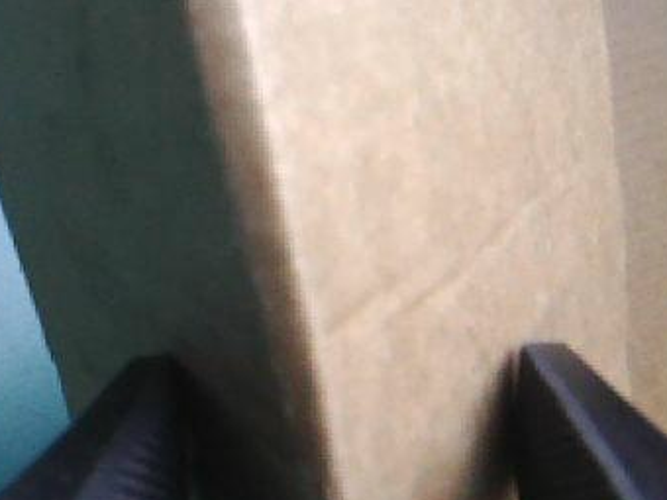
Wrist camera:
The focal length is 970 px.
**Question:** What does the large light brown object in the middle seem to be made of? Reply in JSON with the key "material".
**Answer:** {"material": "cardboard"}

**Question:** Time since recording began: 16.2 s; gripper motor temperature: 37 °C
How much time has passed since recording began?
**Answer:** 16.2 seconds have passed since recording began.

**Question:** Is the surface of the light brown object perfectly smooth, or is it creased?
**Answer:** It is creased, with a line running diagonally across it.

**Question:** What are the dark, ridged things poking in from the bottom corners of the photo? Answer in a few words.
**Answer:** The gripper's fingers

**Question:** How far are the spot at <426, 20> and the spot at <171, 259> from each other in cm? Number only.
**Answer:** 4.0

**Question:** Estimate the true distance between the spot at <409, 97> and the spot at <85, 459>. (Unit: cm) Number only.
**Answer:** 5.1

